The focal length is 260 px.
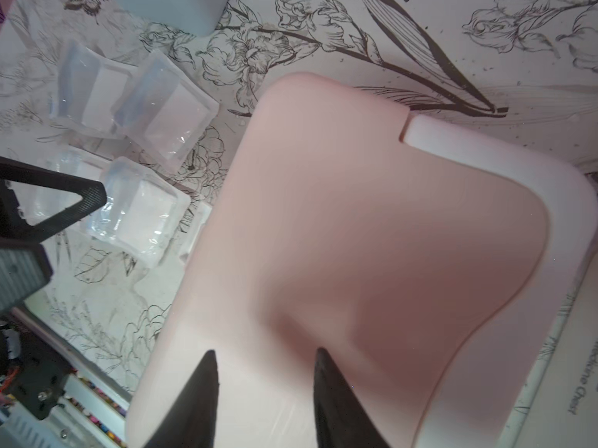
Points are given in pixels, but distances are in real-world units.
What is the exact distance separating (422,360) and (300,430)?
0.200 feet

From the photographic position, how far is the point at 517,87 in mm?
270

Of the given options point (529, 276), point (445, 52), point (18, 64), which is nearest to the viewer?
point (529, 276)

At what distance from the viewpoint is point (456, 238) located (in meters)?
0.120

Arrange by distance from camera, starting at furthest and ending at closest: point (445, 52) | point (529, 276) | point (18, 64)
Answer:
point (18, 64) → point (445, 52) → point (529, 276)

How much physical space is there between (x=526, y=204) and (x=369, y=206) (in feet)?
0.194

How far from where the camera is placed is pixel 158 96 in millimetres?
288

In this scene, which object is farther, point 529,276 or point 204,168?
point 204,168

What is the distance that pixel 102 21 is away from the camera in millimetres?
311

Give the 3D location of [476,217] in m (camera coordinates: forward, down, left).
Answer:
(0.119, -0.003, -0.072)

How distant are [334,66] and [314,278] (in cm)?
24.4

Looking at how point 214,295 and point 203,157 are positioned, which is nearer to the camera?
point 214,295

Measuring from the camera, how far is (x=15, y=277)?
7.9 centimetres

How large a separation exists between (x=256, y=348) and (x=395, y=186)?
0.095m

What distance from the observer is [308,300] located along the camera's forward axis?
12.4cm

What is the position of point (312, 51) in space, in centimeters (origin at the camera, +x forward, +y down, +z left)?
(28.7, -17.7, -1.3)

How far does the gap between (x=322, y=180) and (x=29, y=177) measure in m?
0.183

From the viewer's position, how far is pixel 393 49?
280mm

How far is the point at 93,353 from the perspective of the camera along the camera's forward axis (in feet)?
0.957

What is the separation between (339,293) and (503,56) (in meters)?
0.290

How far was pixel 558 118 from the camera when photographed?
0.266 m

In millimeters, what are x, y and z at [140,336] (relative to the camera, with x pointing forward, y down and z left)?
(288, 124, 189)

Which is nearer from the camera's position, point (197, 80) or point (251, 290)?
point (251, 290)
